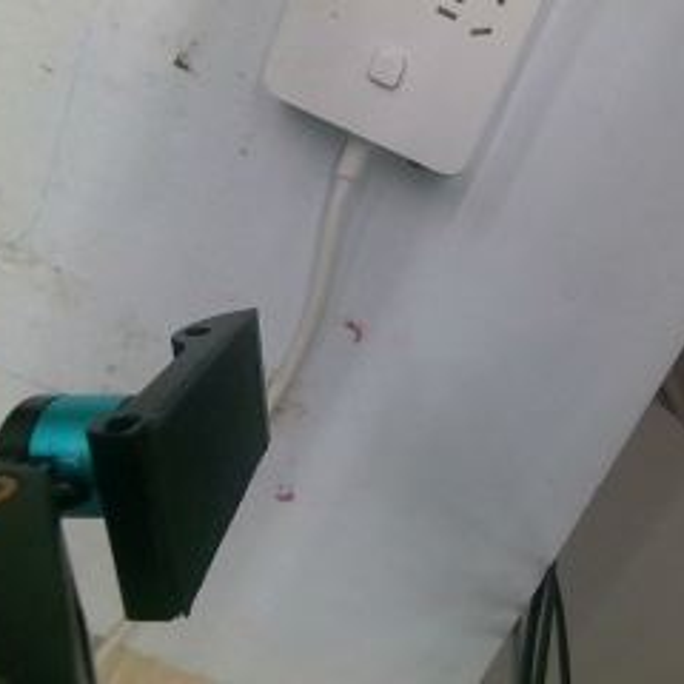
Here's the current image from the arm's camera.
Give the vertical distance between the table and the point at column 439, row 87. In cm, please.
3.0 cm
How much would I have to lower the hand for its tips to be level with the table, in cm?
17.6 cm
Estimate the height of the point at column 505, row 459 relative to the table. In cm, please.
0.0 cm
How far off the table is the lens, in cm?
28.3 cm
